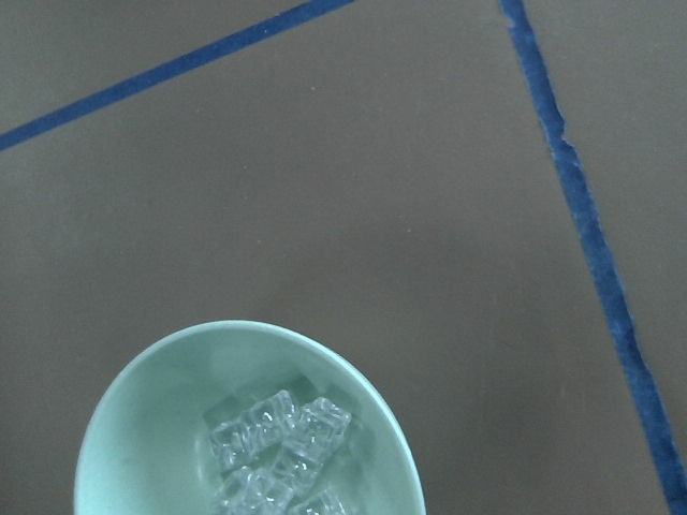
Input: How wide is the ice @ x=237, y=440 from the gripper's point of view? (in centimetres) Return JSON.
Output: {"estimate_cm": 1.9}
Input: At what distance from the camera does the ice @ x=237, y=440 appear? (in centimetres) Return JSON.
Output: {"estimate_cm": 22.6}
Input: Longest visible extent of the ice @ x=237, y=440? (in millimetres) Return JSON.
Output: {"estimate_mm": 43}
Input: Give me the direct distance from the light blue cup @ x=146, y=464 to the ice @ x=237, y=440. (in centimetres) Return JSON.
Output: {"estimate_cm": 3.9}
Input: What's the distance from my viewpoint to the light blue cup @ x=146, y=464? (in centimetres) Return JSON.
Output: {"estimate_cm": 21.5}
